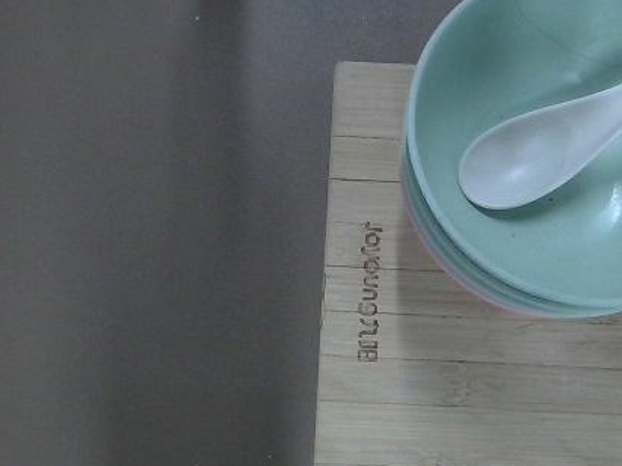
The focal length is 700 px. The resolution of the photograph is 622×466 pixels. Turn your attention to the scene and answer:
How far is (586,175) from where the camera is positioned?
0.980 ft

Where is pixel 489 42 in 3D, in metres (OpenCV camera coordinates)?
(0.074, -0.078, 0.284)

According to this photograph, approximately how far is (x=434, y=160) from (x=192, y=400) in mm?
179

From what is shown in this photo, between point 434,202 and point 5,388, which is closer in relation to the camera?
point 434,202

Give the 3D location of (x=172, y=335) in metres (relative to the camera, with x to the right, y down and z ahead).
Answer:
(-0.071, 0.053, 0.367)

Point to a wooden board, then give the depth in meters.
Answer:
[491, 394], 0.343 meters

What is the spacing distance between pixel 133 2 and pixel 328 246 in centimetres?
17.3

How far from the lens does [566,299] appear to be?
23.7cm

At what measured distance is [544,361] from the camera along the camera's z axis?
1.128ft

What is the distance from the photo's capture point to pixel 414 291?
35.1cm

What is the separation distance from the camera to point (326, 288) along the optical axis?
35.5cm

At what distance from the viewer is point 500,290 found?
0.257 meters

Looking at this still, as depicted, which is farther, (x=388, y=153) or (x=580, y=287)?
(x=388, y=153)

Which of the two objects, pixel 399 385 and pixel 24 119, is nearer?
pixel 399 385

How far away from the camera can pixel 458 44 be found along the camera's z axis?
0.271 m

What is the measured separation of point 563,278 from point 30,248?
0.882 feet

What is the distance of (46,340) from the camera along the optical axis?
14.63 inches

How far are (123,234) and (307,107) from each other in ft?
0.387
